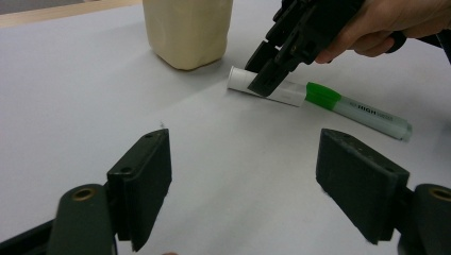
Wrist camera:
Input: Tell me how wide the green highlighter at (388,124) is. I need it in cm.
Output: 2.1 cm
